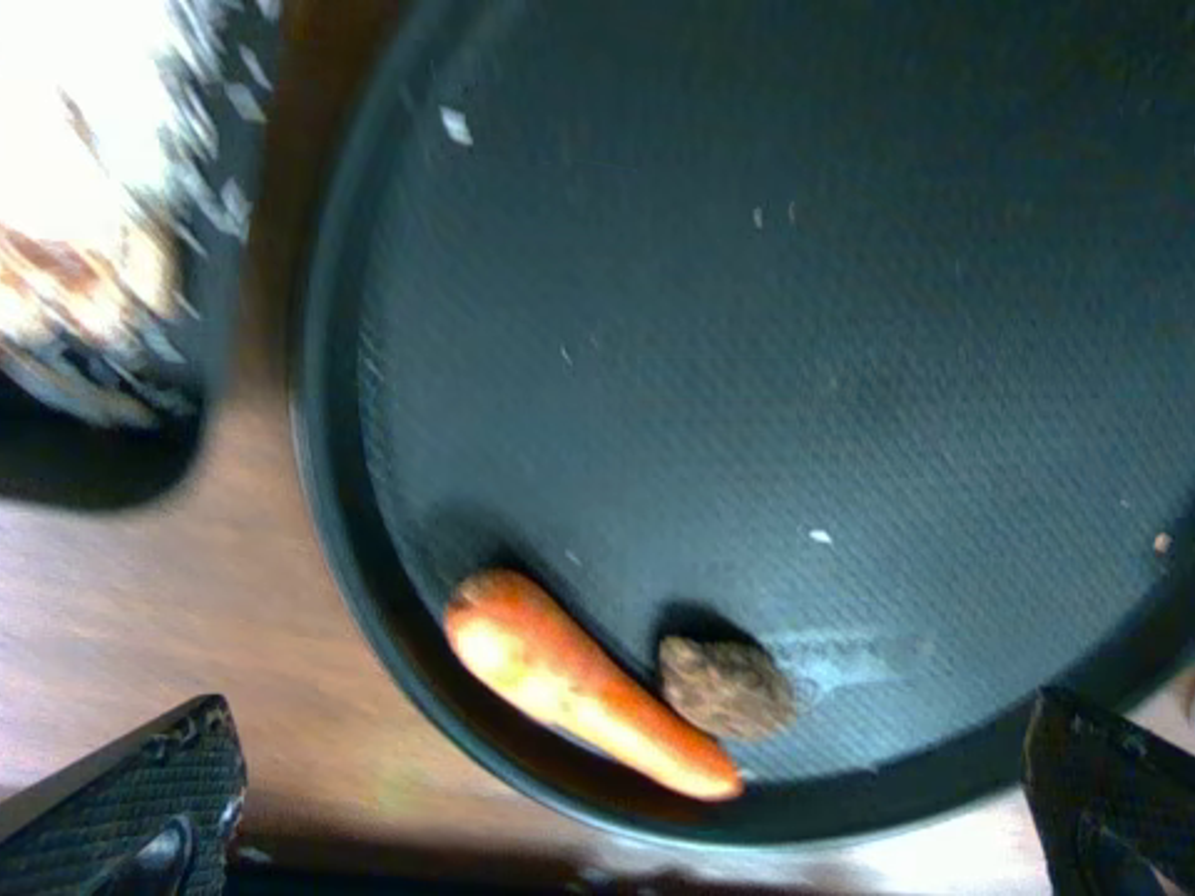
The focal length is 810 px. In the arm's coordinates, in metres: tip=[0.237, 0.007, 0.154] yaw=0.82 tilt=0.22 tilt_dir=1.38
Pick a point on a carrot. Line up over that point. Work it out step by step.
Carrot: pixel (519, 643)
Spot straight below the gripper: (536, 384)
Offset right in the picture ≈ -0.010 m
Offset up in the picture ≈ -0.071 m
Picture right, in the arm's axes = (cos(yaw), sin(yaw)) = (cos(0.82), sin(0.82)) = (0.682, 0.731)
Picture up, in the arm's axes = (-sin(yaw), cos(yaw)) = (-0.731, 0.682)
Move = offset right × picture right + offset up × picture up = -0.010 × (0.682, 0.731) + (-0.071) × (-0.731, 0.682) = (0.045, -0.056) m
New position = tip + move = (0.237, 0.007) + (0.045, -0.056) = (0.282, -0.049) m
Distance to move = √(0.045² + (-0.056)²) = 0.072 m
Lined up before moving (within 0.02 m)? 0.072 ≥ 0.02, so no
